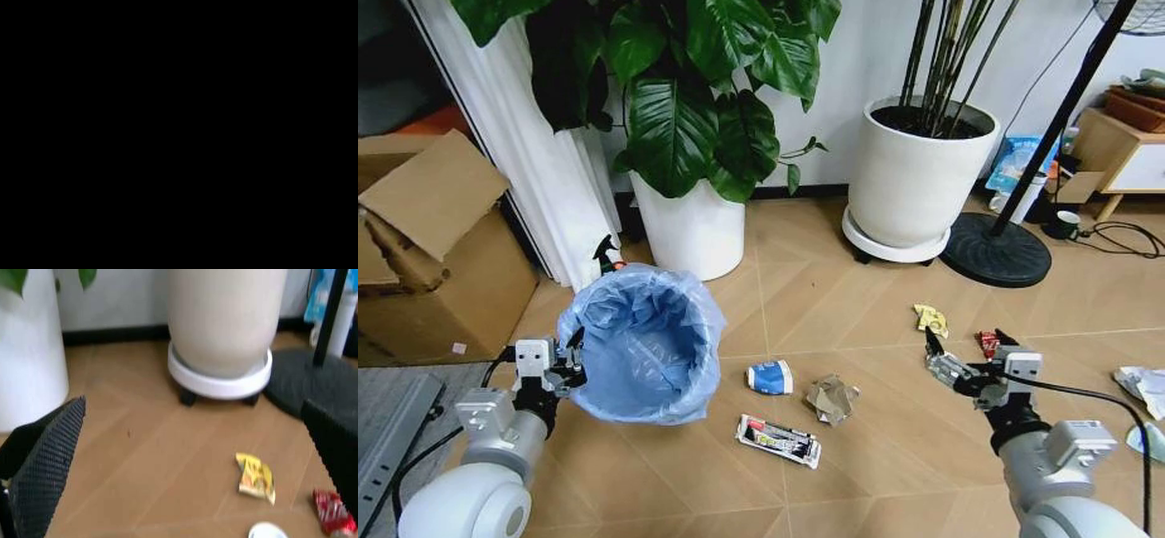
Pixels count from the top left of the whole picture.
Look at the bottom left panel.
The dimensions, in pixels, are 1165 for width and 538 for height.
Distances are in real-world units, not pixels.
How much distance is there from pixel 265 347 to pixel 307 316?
21.14 inches

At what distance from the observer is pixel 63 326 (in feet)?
3.97

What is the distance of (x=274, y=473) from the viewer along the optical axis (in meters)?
0.74

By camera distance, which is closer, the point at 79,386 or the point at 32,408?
the point at 32,408

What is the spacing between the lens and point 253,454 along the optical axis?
31.04 inches

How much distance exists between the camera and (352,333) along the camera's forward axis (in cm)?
117.9

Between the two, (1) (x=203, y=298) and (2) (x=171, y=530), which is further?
(1) (x=203, y=298)

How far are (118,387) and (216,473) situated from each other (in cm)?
48.4

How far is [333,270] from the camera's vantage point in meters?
1.23

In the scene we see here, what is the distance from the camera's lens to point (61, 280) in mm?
1122

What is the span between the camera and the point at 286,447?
0.81 metres

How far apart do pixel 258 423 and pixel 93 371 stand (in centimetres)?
68.5

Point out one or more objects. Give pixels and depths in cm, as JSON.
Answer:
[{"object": "large white plant pot", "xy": [220, 288], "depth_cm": 71.8}, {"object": "red wrapper", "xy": [331, 513], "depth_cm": 60.8}, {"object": "yellow wrapper", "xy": [256, 476], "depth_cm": 70.4}]

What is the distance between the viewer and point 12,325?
694 millimetres

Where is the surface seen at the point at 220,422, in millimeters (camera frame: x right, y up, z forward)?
(142, -48, 884)

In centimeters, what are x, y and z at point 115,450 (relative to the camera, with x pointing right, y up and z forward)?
(-19.7, -10.8, 78.0)

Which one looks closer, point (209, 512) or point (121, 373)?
point (209, 512)

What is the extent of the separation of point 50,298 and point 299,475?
852 mm
